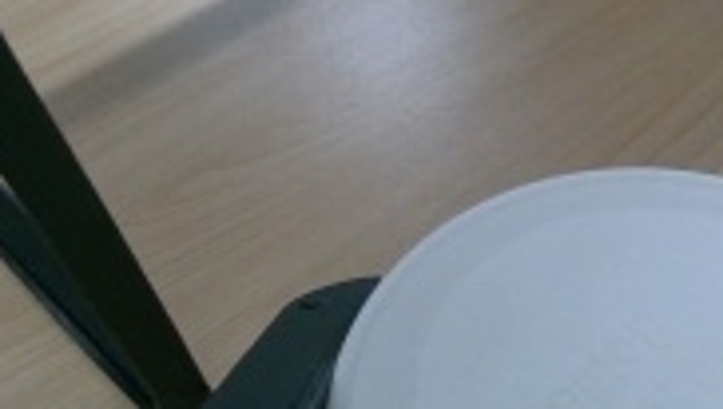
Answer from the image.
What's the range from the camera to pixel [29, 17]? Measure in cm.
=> I'd say 55.0 cm.
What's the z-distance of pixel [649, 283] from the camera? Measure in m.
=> Roughly 0.089 m.
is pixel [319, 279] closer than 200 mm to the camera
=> Nope
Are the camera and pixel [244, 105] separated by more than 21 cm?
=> Yep
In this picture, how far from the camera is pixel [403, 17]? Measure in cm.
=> Its depth is about 48.8 cm.
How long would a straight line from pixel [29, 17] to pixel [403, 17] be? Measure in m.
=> Approximately 0.218 m.
